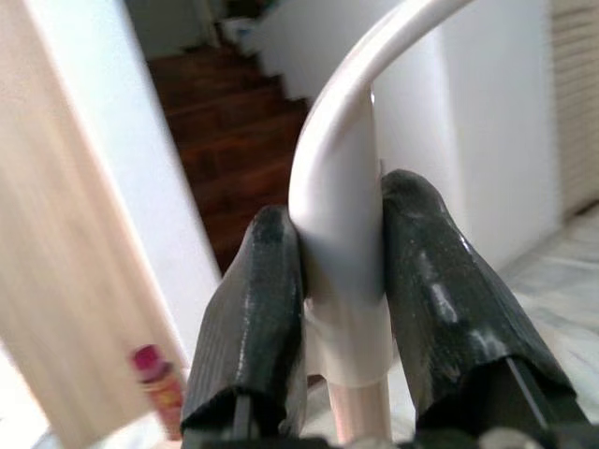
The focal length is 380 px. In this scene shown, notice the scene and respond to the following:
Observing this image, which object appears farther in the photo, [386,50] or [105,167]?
[105,167]

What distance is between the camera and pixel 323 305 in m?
0.089

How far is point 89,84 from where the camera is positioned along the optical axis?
2.536ft

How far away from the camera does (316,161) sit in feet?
0.237

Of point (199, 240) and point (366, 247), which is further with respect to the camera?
point (199, 240)

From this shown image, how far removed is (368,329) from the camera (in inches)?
3.58

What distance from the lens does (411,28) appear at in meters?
0.062

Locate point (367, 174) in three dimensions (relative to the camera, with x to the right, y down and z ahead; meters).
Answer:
(0.013, -0.009, 0.074)

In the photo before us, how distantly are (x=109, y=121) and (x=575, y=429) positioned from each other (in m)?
0.872

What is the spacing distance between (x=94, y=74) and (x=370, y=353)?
2.870 feet

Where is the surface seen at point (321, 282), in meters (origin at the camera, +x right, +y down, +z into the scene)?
(0.005, 0.014, 0.085)

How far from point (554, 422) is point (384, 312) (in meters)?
0.038

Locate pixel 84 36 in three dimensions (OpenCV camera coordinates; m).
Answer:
(-0.438, -0.369, 0.765)

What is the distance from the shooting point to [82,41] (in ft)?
2.508

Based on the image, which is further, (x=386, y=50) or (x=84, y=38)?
(x=84, y=38)

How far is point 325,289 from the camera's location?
0.086 meters

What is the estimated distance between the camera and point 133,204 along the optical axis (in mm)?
804

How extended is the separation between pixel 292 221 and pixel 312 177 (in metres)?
0.012

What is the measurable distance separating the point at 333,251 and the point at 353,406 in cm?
5.3

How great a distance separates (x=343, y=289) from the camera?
0.278 ft

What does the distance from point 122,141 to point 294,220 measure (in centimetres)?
81.7
